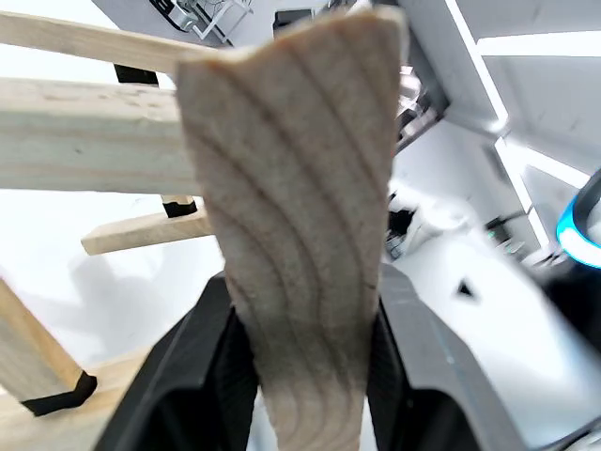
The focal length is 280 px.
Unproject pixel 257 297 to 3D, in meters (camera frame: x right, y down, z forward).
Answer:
(-0.010, 0.011, 0.060)

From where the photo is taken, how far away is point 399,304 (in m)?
0.063

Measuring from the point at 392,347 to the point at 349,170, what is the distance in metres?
0.035

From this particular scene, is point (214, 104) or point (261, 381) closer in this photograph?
point (214, 104)

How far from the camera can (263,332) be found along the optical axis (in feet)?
0.212

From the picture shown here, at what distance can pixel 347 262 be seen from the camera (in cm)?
5.8

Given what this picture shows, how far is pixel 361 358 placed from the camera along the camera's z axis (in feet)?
0.228

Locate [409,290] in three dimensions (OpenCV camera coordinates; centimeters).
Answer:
(2.5, 1.1, 6.8)

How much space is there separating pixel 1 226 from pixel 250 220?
0.319 metres

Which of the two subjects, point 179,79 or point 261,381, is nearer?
point 179,79

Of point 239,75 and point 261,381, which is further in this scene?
point 261,381

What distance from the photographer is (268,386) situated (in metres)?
0.074

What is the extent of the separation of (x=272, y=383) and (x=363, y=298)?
0.112 feet

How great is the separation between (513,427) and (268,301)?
5.0 cm

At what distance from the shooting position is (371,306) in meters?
0.063

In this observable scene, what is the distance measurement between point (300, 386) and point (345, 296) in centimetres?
3.1

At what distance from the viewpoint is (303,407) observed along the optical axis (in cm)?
7.9

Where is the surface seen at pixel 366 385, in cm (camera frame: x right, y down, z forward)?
(1.6, 3.6, 7.4)

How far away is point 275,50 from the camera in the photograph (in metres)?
0.045

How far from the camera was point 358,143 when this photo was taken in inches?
2.04

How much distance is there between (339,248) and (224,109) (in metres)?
0.032
